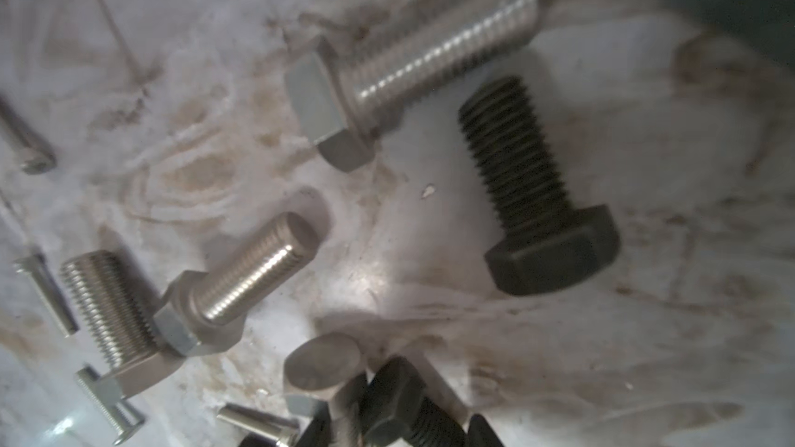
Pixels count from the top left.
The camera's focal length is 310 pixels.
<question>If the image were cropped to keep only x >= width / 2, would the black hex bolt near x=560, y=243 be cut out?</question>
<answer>no</answer>
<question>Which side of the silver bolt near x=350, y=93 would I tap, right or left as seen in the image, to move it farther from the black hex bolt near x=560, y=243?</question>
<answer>right</answer>
